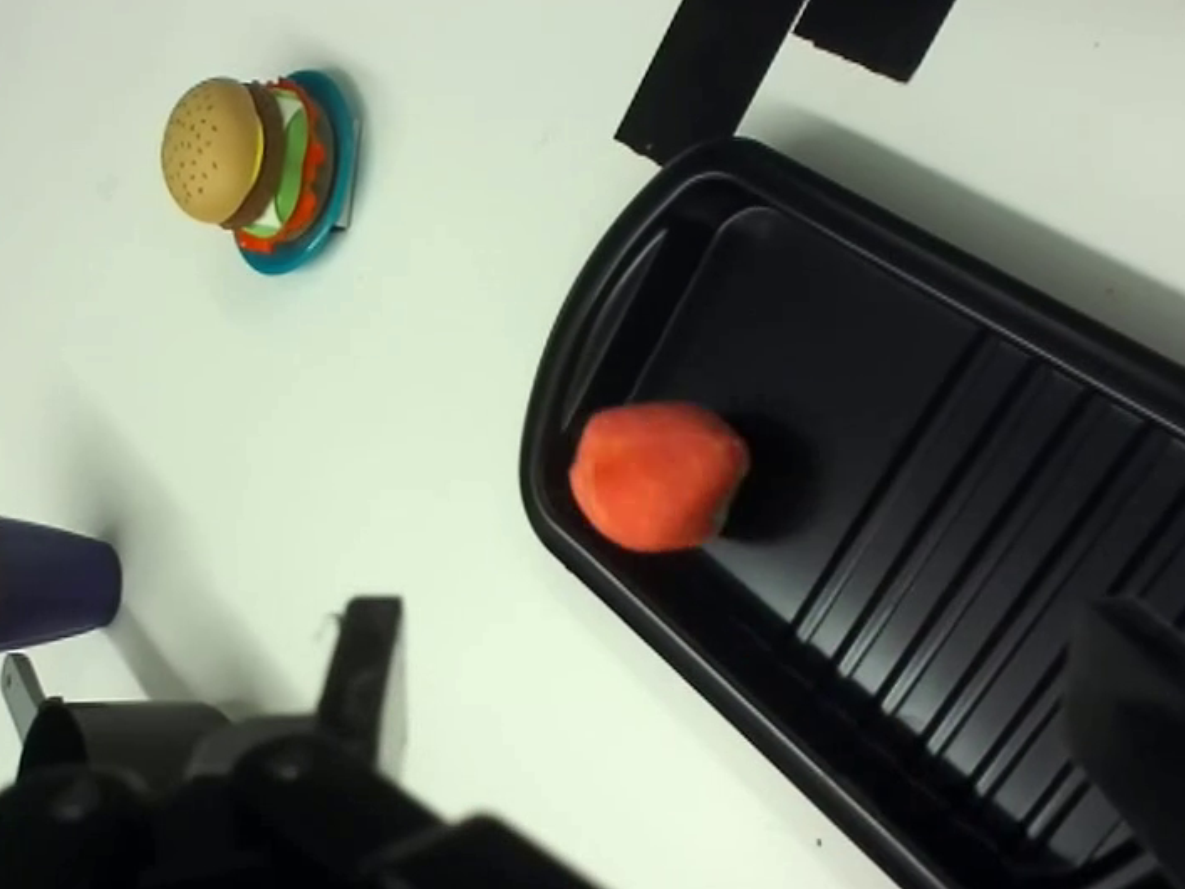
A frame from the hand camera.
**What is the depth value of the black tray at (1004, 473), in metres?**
about 0.356 metres

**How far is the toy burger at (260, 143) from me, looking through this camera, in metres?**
about 0.561 metres

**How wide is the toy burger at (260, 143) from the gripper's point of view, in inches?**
about 3.5 inches

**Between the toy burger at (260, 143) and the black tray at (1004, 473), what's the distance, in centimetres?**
about 36.0 centimetres

